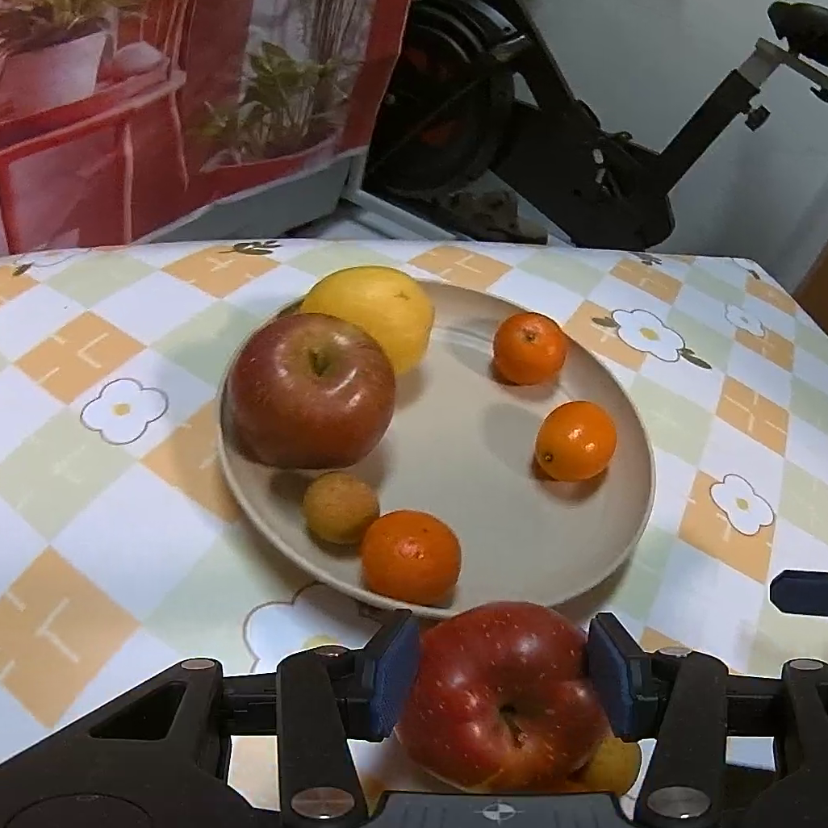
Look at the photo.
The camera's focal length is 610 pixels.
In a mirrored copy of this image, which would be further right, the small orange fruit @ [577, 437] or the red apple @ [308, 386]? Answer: the red apple
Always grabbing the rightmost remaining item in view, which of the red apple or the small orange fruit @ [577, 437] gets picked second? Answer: the red apple
